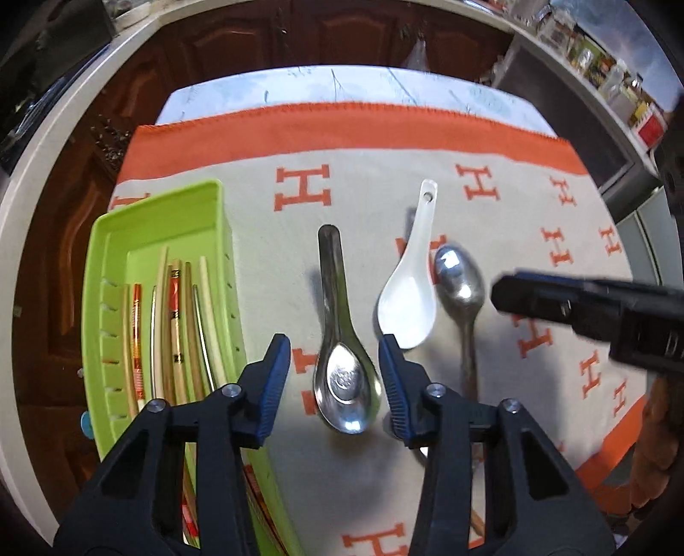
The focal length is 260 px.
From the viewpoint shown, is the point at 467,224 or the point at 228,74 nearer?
the point at 467,224

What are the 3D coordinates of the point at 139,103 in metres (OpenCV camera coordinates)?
(-0.424, -0.357, 0.359)

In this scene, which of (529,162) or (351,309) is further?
(529,162)

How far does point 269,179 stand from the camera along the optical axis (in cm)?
21.2

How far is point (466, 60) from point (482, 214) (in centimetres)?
85.7

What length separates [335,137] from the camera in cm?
23.5

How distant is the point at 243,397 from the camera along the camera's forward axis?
0.246 ft

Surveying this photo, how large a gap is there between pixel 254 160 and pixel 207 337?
158 millimetres

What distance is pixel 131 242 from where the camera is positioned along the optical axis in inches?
6.71

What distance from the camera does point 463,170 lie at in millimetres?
234

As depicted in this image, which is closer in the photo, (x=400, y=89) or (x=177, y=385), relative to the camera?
(x=177, y=385)

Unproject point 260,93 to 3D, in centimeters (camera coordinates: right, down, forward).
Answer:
(-9.5, -22.3, 27.1)

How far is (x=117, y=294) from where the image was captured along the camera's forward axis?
155mm

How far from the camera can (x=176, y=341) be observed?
0.15m

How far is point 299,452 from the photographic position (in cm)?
14.0

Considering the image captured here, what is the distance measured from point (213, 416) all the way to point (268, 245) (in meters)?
0.14

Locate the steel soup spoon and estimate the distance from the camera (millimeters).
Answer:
(344, 377), 150 millimeters

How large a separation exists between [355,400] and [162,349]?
136mm
